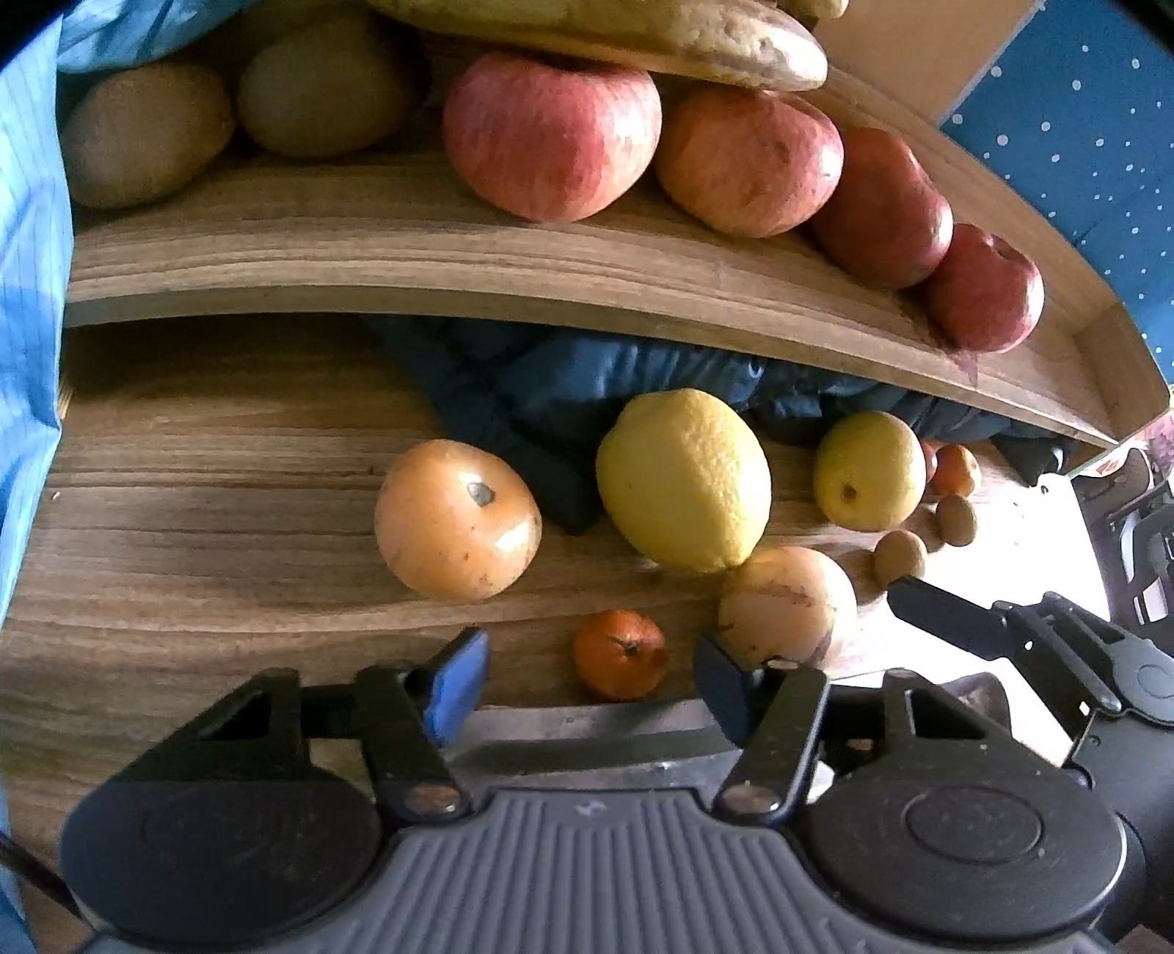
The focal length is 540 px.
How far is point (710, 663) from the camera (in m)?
0.13
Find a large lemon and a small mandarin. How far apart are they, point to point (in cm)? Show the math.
Large lemon: at (682, 480), depth ~ 15.7 cm
Small mandarin: at (620, 654), depth ~ 15.6 cm
Offset across the image ~ 5.4 cm
Depth offset = 15.7 - 15.6 = 0.1 cm
Total distance = sqrt(offset across the image**2 + depth offset**2) = sqrt(5.4**2 + 0.1**2) = 5.4 cm
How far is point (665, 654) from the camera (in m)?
0.16
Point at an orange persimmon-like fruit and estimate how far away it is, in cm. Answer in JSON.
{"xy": [456, 519], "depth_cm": 13.9}
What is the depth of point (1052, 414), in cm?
24.2
